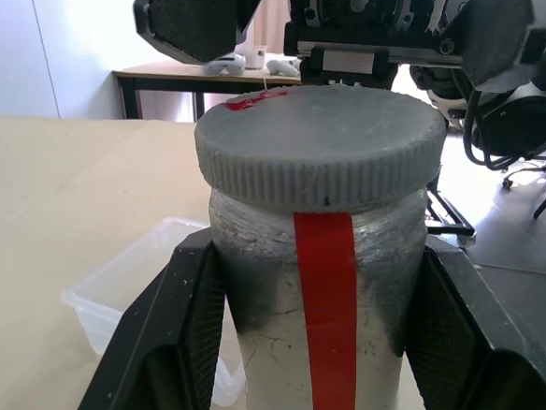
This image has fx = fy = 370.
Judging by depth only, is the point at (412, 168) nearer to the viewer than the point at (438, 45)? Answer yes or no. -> Yes.
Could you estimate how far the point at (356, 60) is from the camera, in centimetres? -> Approximately 13.7 cm.
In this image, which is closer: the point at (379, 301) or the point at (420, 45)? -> The point at (379, 301).
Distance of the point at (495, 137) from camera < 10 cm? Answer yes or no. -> No.
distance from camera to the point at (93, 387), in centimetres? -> Approximately 5.8 cm.
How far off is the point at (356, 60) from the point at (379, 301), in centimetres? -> Approximately 10.0 cm.
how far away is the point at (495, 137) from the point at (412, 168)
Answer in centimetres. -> Approximately 30.7 cm.
